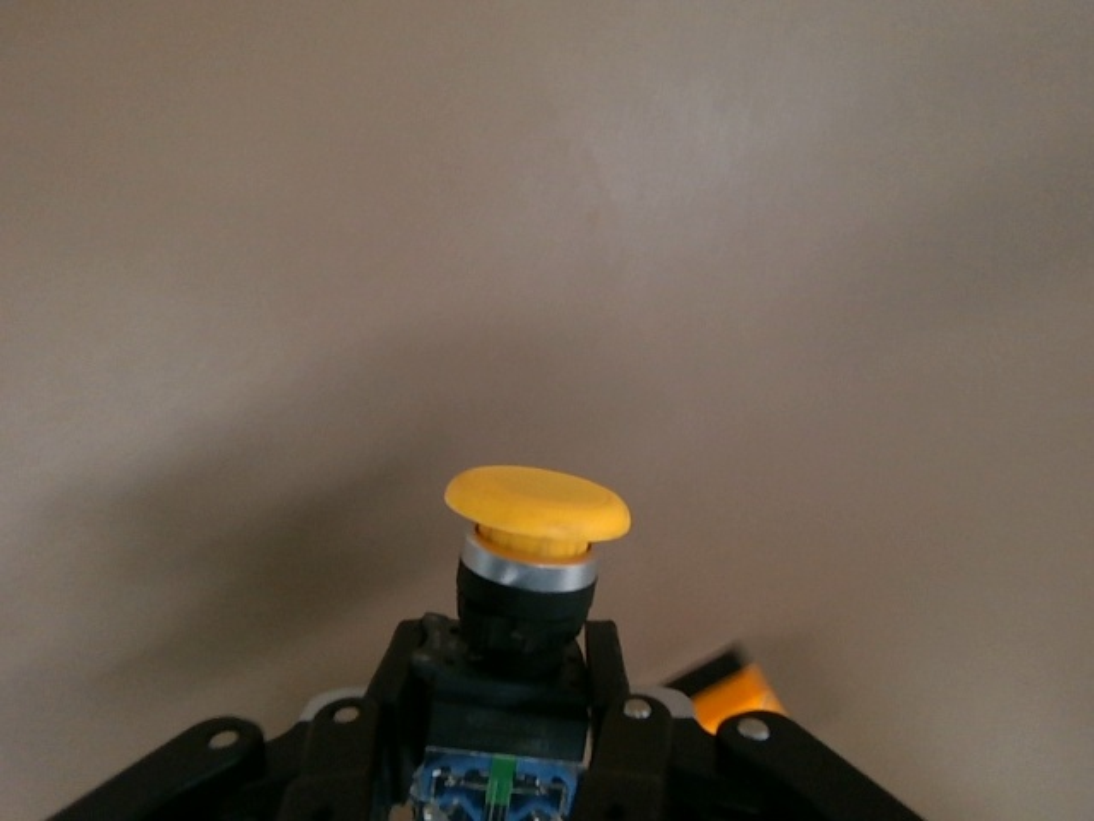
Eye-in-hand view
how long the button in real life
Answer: 3.9 cm
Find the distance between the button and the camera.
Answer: 13.5 cm
